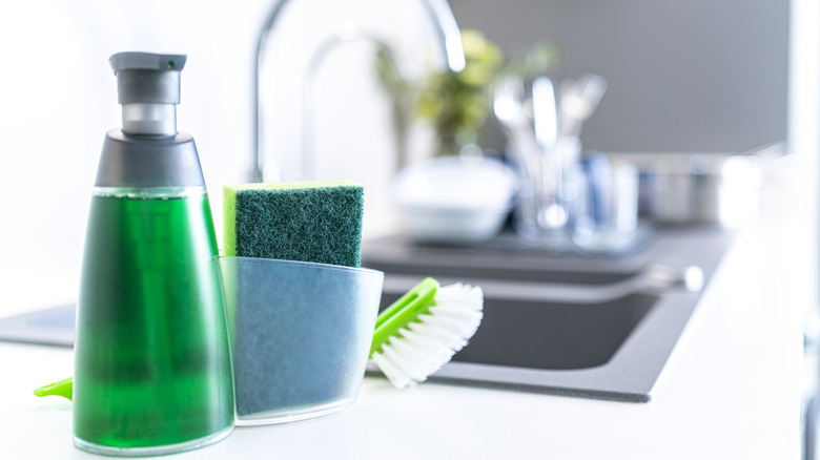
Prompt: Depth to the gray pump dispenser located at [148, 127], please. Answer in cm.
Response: approx. 63.1 centimetres

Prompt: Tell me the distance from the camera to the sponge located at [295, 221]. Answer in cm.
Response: approx. 68.6 centimetres

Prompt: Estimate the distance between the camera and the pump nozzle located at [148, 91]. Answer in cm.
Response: approx. 63.2 centimetres

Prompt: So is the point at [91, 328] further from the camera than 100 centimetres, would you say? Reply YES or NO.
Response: NO

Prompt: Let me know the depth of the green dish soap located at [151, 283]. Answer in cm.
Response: approx. 62.8 centimetres

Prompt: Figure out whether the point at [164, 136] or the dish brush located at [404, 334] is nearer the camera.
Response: the point at [164, 136]

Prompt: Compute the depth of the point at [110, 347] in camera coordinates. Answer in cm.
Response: approx. 62.6 centimetres

